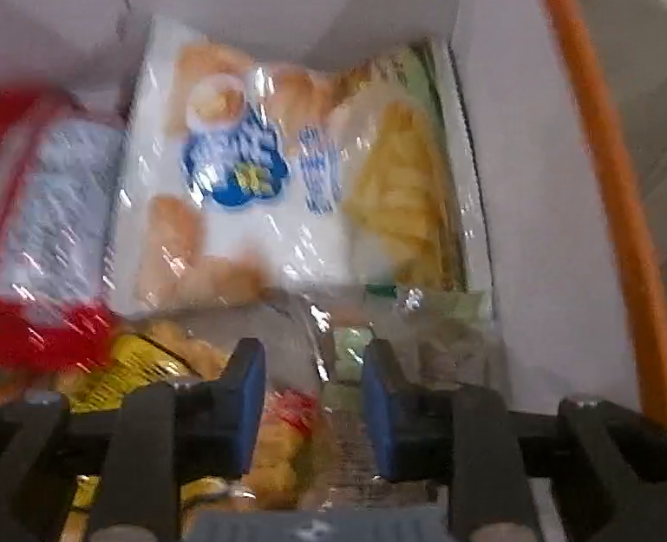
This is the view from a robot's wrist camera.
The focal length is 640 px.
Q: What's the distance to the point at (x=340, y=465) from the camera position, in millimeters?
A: Around 165 millimeters.
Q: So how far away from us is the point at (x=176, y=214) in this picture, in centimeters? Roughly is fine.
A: Maybe 19 centimeters.
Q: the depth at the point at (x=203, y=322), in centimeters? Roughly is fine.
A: The camera is 19 centimeters from the point at (x=203, y=322).
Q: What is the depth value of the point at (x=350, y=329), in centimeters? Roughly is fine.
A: Its depth is about 18 centimeters.
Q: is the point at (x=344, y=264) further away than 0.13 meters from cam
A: Yes
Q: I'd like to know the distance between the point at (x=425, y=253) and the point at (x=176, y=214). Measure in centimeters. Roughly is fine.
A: approx 8 centimeters
